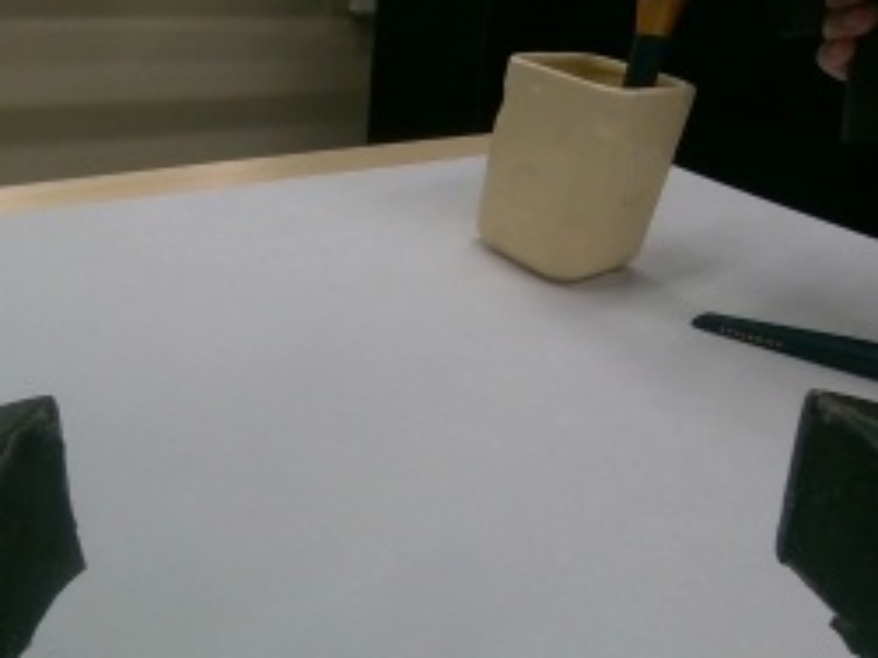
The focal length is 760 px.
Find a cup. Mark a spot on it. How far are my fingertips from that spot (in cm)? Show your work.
Where the fingertips would meet: pixel (415, 425), depth ≈ 11.4 cm
Cup: pixel (582, 141), depth ≈ 38.7 cm
Forward = object depth - fingertip depth = 38.7 - 11.4 = 27.3 cm
Right of the fingertips ≈ 10.9 cm
Down from the fingertips ≈ -12.7 cm
Straight-line distance = sqrt(forward^2 + right^2 + down^2) = sqrt(27.3^2 + 10.9^2 + (-12.7)^2) = 32.0 cm
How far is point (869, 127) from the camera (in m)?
0.372
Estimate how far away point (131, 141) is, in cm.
161.5
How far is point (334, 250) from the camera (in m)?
0.434
